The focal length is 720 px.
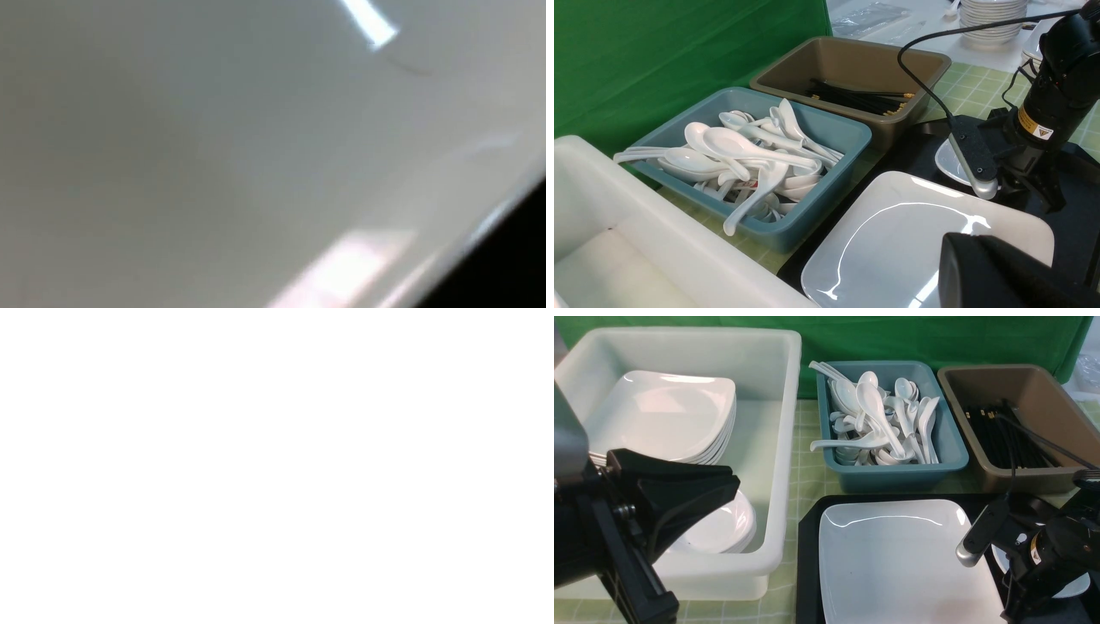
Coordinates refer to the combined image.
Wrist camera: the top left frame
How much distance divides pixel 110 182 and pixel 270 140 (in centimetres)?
2.6

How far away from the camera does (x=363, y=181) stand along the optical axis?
11.4cm

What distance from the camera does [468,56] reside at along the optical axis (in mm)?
117

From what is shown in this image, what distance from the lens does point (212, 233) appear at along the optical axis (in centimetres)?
11.4

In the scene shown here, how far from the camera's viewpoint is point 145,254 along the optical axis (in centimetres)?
11.2

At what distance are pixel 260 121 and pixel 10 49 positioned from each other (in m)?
0.039

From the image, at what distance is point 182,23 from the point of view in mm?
113

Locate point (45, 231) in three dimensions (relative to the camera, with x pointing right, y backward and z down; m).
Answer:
(-0.034, -0.110, 0.012)

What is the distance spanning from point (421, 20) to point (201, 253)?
51 mm

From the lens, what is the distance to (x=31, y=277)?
0.109m

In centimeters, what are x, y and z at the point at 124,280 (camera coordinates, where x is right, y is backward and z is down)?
(-2.3, -11.1, 1.9)

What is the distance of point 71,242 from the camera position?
0.362 ft

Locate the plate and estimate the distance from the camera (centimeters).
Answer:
(67, 130), 11.2 centimeters

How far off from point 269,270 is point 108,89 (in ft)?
0.123

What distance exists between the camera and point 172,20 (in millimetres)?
112

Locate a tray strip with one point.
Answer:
(507, 307)
